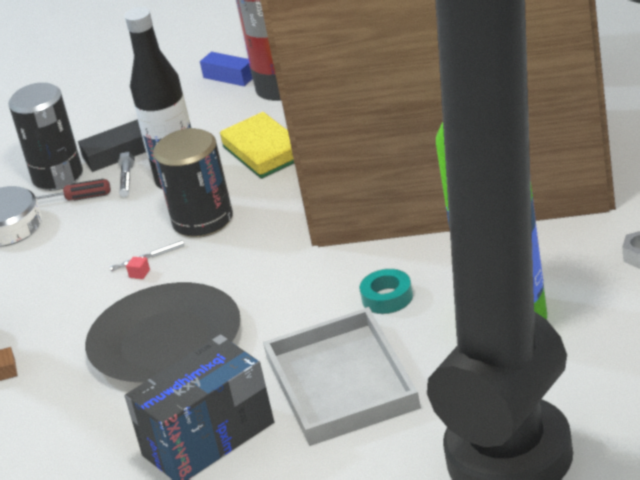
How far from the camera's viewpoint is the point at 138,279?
2.227 m

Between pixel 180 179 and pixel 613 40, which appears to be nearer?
pixel 180 179

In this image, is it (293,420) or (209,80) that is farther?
(209,80)

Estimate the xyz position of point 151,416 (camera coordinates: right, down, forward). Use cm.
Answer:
(-16.4, 17.2, 189.4)

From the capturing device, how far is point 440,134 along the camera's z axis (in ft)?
6.291

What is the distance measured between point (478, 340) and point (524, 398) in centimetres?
7.3

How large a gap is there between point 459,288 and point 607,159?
0.475 meters

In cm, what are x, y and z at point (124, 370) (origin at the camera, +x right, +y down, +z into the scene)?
(-20.9, 13.9, 207.5)

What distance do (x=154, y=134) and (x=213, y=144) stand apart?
118 mm

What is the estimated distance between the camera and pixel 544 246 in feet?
7.048

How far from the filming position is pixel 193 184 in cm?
222.7

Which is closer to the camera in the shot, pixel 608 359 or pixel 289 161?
pixel 608 359

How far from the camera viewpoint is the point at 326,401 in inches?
78.40

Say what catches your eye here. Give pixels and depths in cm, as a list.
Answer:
- can (45, 136): 236.1 cm
- screwdriver (83, 190): 237.1 cm

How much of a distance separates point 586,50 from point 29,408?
2.305ft

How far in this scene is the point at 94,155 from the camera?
7.936ft

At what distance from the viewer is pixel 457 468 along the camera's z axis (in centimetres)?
183.6

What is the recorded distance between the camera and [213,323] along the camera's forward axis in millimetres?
2124
